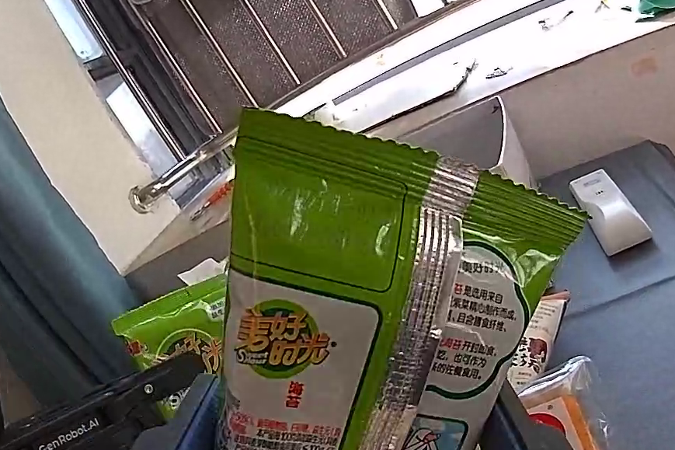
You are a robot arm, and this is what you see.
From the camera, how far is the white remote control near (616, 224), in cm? About 35.4 centimetres.
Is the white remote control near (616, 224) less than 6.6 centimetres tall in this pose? Yes.
